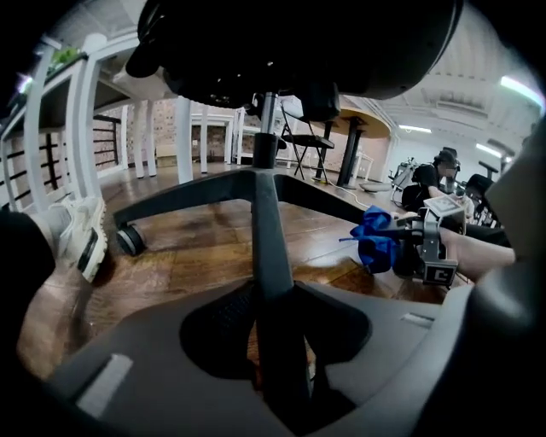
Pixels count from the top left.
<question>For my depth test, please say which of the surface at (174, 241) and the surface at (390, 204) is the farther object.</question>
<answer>The surface at (390, 204)</answer>
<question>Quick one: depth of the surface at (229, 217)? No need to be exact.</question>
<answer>404 mm</answer>
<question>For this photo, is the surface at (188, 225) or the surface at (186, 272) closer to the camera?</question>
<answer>The surface at (186, 272)</answer>
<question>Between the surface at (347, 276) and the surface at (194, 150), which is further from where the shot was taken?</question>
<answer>The surface at (194, 150)</answer>
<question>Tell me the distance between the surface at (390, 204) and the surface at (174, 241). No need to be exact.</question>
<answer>1625 mm</answer>
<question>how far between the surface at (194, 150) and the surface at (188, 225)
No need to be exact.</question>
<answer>2496 mm</answer>
